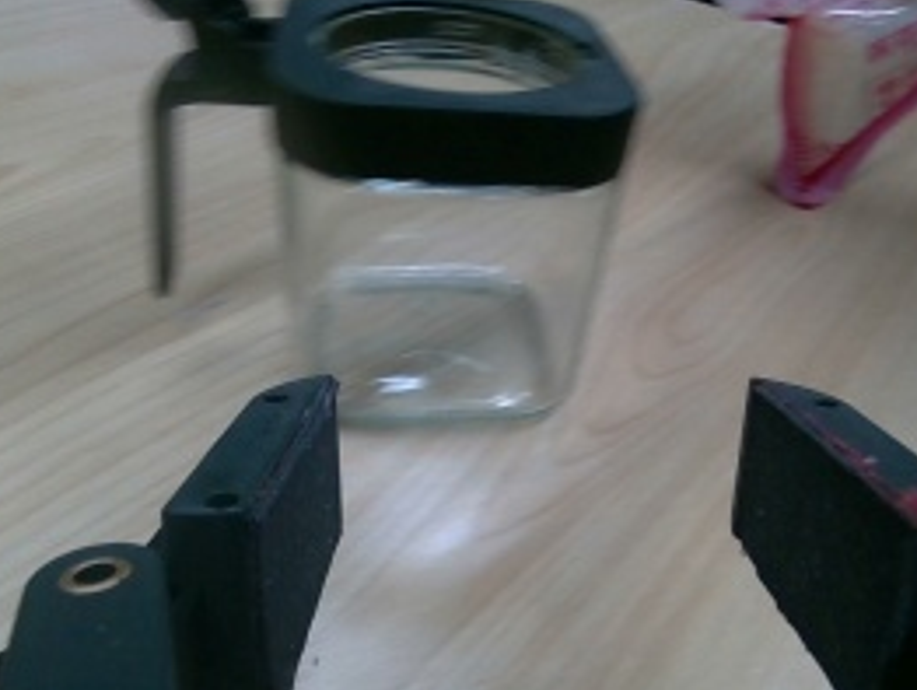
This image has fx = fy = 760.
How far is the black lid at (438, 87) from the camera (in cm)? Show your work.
Real span: about 6.7 cm
Endpoints: (273, 77), (636, 101)
Apparent span = sqrt((636 - 273)^2 + (101 - 77)^2) = 364 px
Distance = focal length * real span / apparent span = 760 * 6.7 / 364 = 14.0 cm
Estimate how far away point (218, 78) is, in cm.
15.2
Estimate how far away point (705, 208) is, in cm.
29.4
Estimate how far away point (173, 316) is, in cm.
21.3
